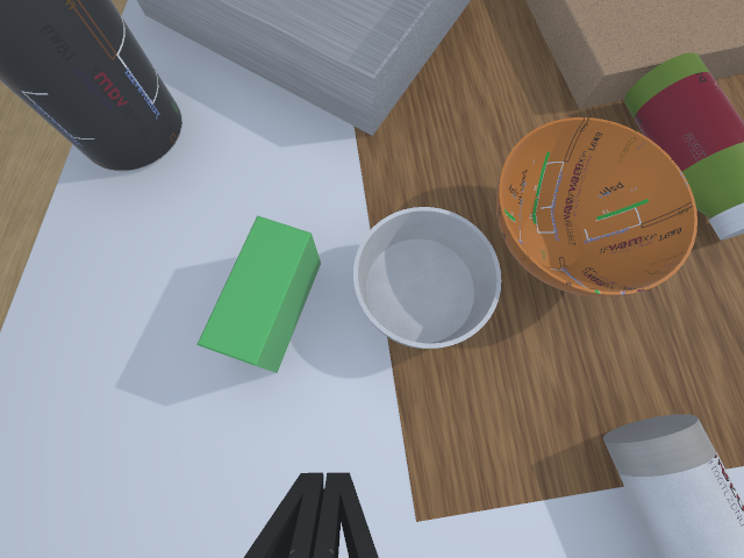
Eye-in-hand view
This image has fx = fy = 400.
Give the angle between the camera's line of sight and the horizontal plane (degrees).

73

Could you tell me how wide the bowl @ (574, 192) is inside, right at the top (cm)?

9

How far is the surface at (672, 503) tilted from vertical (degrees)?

46

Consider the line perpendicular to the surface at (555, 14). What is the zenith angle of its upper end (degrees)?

90

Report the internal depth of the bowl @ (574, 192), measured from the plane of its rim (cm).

5

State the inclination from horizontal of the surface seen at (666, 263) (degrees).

77

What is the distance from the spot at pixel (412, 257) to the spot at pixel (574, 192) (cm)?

11

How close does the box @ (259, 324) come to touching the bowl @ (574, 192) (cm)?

9

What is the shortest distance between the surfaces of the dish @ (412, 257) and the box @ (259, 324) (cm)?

2

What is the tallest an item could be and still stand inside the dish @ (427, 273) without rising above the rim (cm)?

3

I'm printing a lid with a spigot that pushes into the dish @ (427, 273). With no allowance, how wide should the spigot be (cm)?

7

